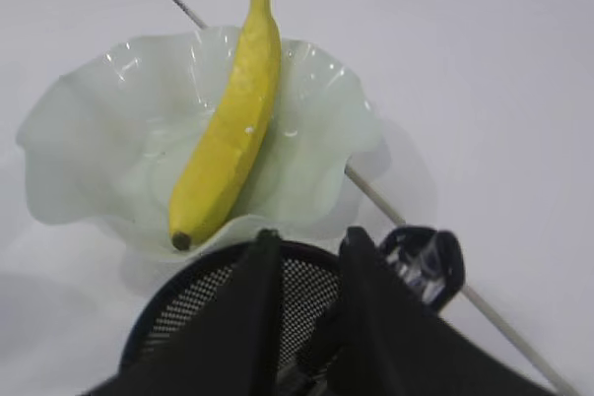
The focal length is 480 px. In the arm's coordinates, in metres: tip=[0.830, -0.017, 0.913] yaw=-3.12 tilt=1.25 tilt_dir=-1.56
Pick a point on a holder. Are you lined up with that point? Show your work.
Holder: pixel (184, 308)
Spot straight below the gripper: below the picture
Gap right in the picture: about -0.041 m
Gap up in the picture: about 0.015 m
Picture right, in the arm's axes = (cos(yaw), sin(yaw)) = (cos(-3.12), sin(-3.12)) = (-1.000, -0.022)
Picture up, in the arm's axes = (-sin(yaw), cos(yaw)) = (0.022, -1.000)
Move = gap right * picture right + gap up * picture up = -0.041 * (-1.000, -0.022) + 0.015 * (0.022, -1.000) = (0.041, -0.014) m
New position = tip + move = (0.830, -0.017) + (0.041, -0.014) = (0.871, -0.031) m
Distance to move = sqrt(0.041^2 + (-0.014)^2) = 0.043 m
Lined up (within 0.02 m)? 0.043 >= 0.02, so no
